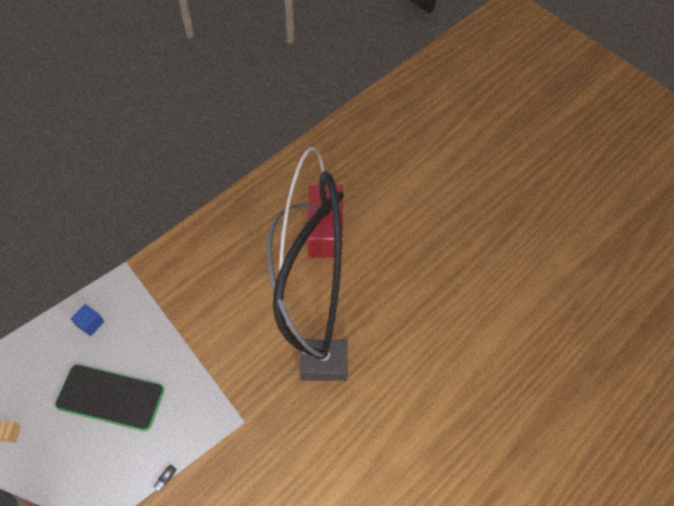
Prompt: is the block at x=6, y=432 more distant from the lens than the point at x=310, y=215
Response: nope

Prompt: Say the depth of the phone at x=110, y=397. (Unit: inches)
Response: 41.2 inches from the camera.

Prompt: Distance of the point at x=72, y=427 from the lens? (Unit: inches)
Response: Its depth is about 40.6 inches.

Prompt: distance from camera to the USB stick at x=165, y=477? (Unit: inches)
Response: Roughly 39.0 inches from the viewpoint.

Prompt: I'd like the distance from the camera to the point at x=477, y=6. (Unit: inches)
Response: The depth is 103.5 inches.

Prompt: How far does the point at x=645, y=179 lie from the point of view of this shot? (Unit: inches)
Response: I'd say 50.9 inches.

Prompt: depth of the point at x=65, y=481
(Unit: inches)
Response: Approximately 39.1 inches.

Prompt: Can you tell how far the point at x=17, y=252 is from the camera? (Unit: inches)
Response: Its depth is about 80.2 inches.

